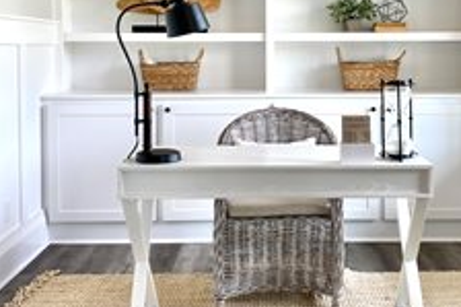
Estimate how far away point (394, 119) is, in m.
2.492
